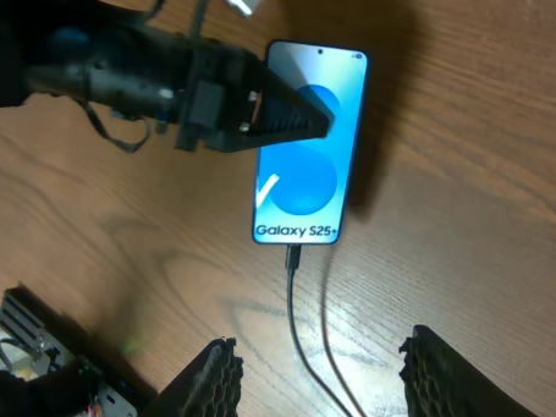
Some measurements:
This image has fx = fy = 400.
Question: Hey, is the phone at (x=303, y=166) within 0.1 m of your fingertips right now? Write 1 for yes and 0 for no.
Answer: 0

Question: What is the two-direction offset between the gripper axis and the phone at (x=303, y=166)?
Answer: left 0.004 m and down 0.022 m

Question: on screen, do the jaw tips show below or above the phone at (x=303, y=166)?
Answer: below

